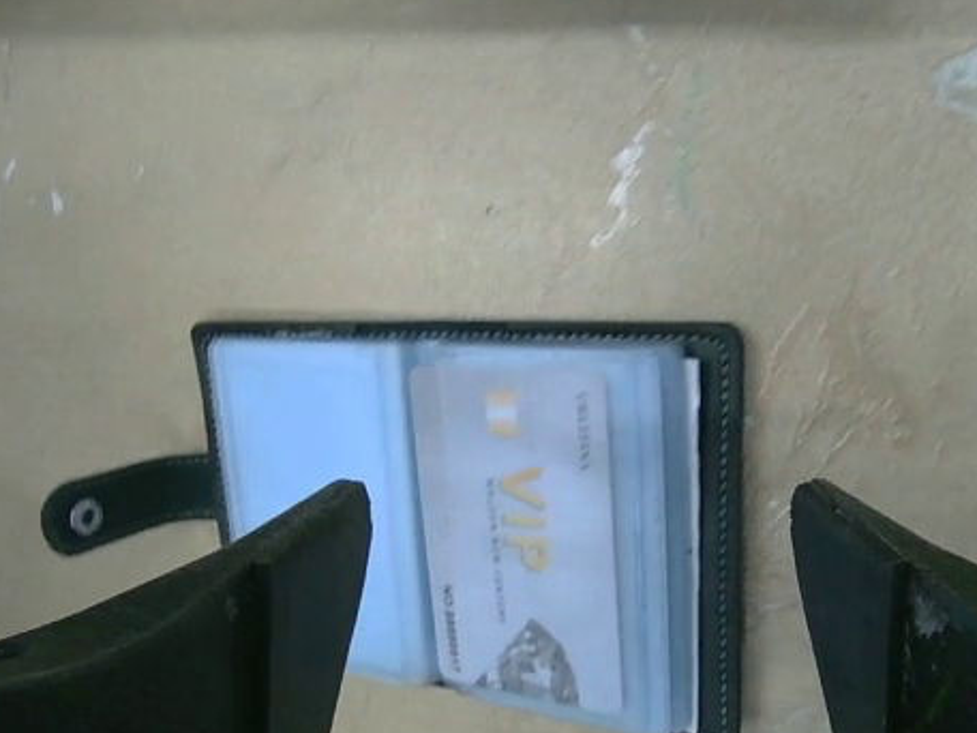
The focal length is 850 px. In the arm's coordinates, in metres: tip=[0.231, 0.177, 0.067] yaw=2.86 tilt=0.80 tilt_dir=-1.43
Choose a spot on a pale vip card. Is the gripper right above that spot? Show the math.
Pale vip card: pixel (525, 539)
Spot straight below the gripper: (655, 450)
Gap right in the image ~ -0.033 m
Gap up in the image ~ -0.025 m
Image right, in the arm's axes = (cos(yaw), sin(yaw)) = (cos(2.86), sin(2.86)) = (-0.961, 0.278)
Image up, in the arm's axes = (-sin(yaw), cos(yaw)) = (-0.278, -0.961)
Move = gap right * image right + gap up * image up = -0.033 * (-0.961, 0.278) + (-0.025) * (-0.278, -0.961) = (0.039, 0.015) m
Target = tip + move = (0.231, 0.177) + (0.039, 0.015) = (0.270, 0.192) m
Distance to move = sqrt(0.039**2 + 0.015**2) = 0.042 m
Lined up (within 0.02 m)? 0.042 >= 0.02, so no
